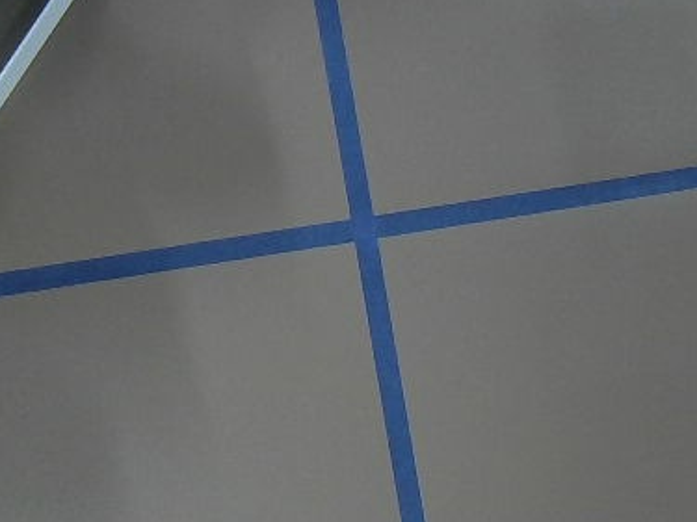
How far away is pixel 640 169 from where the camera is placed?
0.382 meters

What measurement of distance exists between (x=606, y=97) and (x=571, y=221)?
0.058 metres

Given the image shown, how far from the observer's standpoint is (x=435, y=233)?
376 mm

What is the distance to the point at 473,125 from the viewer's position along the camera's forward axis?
1.251ft

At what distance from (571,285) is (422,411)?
0.086 m

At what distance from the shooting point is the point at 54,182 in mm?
373

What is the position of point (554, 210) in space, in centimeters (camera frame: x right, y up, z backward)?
(9.1, 2.2, -37.8)

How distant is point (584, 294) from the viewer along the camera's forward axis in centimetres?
37.5

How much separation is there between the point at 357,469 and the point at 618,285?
14.0 centimetres

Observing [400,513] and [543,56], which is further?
[543,56]

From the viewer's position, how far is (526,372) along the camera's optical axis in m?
0.370

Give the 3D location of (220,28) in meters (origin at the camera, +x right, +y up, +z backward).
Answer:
(-0.054, 0.099, -0.382)

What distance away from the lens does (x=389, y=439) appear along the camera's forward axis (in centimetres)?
36.5

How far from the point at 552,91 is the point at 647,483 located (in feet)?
0.583

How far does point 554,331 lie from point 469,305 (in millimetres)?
39

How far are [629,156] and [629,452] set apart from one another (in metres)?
0.131

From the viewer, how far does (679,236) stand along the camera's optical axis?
1.242 feet

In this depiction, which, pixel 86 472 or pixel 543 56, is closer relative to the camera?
pixel 86 472

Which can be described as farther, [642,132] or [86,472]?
[642,132]

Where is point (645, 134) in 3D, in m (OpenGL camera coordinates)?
(0.133, 0.056, -0.383)

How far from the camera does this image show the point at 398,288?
1.222 feet
